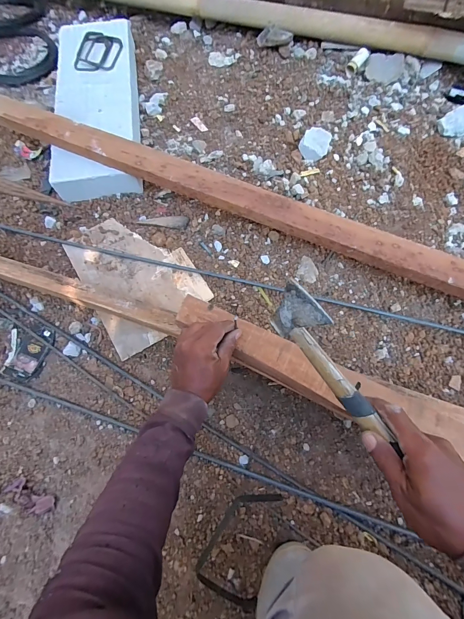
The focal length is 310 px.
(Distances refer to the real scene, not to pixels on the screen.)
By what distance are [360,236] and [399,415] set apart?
0.385m

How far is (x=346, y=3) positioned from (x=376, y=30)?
0.346 feet

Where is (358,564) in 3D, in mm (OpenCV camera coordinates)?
(93, 188, 226)

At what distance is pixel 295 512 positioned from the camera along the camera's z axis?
52.2 cm

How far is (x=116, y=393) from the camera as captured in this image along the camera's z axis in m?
0.611

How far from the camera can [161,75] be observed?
2.943ft

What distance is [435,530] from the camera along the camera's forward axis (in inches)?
10.28

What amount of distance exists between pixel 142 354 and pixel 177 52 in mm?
919

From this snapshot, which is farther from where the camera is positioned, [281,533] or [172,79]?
[172,79]

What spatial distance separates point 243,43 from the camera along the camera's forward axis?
36.64 inches

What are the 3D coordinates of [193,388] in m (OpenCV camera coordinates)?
(-0.053, 0.108, 0.420)

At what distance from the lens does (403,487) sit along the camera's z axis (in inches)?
11.16

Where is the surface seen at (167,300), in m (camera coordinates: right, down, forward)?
(-0.139, -0.019, 0.663)

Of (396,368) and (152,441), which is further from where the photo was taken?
(396,368)

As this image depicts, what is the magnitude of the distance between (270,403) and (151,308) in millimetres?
297

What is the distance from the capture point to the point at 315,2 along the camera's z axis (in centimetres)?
85.3

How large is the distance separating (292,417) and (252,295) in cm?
26.1

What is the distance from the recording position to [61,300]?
68.5cm

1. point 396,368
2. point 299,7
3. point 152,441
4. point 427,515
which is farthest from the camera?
point 299,7

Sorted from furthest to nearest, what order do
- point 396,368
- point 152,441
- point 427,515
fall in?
point 396,368 > point 152,441 > point 427,515

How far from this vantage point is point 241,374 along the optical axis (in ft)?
2.044

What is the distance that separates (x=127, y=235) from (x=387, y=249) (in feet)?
1.851

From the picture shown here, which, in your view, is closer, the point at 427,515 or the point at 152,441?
the point at 427,515
